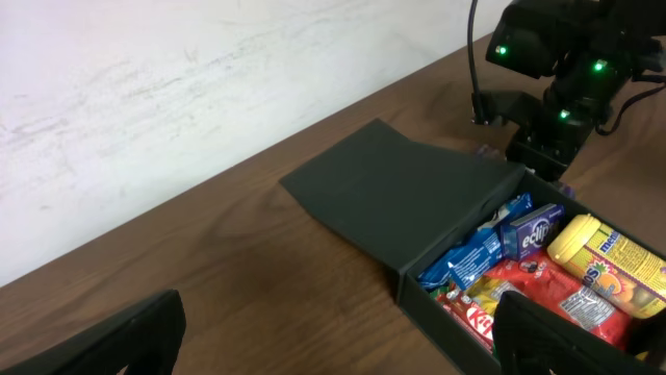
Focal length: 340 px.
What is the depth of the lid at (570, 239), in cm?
32.8
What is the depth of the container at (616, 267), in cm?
31.3
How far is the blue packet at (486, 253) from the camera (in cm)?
34.0
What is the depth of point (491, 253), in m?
0.358
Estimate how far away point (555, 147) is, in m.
0.373
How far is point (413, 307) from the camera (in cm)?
34.8
